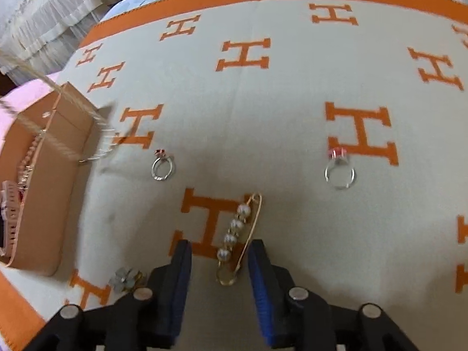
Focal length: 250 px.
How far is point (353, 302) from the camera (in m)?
0.101
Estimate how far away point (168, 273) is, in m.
0.091
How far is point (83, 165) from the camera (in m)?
0.205
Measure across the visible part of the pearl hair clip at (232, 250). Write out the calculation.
True size ≈ 5.4 cm
Edges: (220, 283), (254, 194)
Apparent size = √((254 - 220)² + (283 - 194)²) = 95 px
